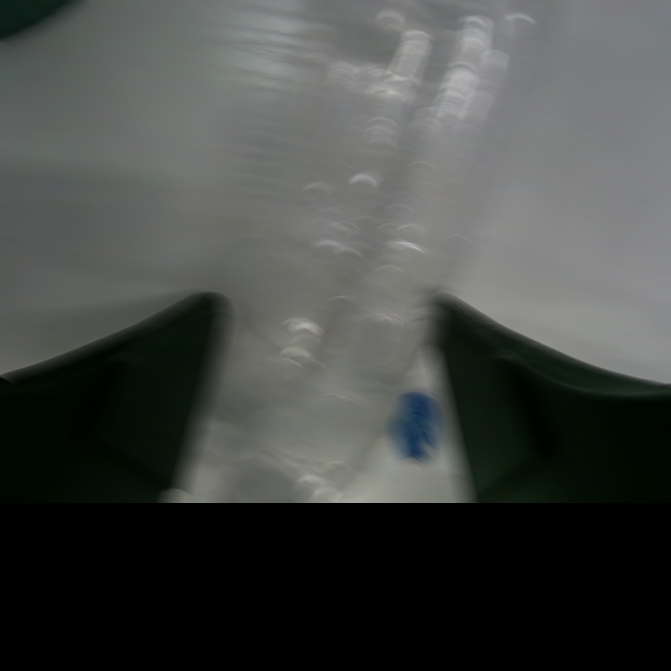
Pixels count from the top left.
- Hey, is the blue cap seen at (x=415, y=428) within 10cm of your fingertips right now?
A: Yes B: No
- A
